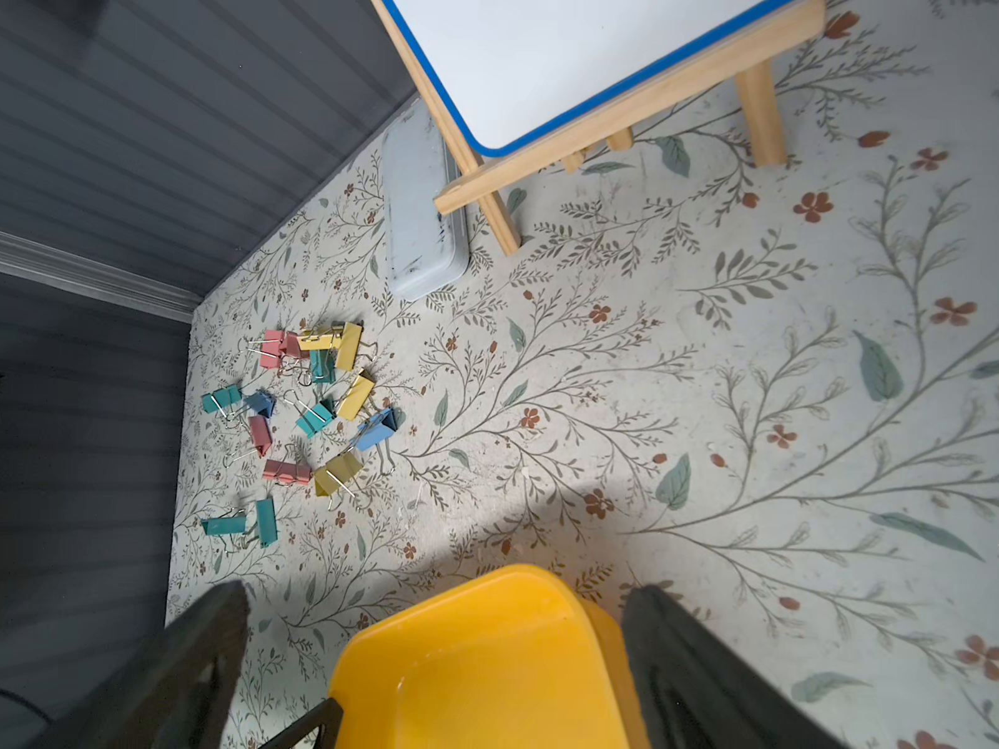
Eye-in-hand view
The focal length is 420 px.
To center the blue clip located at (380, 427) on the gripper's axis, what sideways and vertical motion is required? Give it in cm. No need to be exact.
Aligning the claw with the blue clip located at (380, 427) in the gripper's frame takes 6 centimeters left and 15 centimeters down.
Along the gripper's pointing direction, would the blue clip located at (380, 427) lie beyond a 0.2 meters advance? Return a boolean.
true
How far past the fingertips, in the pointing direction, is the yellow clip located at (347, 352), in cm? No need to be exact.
Around 38 centimeters to go.
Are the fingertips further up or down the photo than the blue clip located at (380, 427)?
In the photo, the fingertips appear further down.
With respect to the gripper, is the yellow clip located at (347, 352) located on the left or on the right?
Going by the photo, left.
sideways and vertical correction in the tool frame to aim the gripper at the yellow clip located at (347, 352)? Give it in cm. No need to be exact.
To line the gripper up with the yellow clip located at (347, 352) in its own frame, it should move 11 centimeters left and 12 centimeters down.
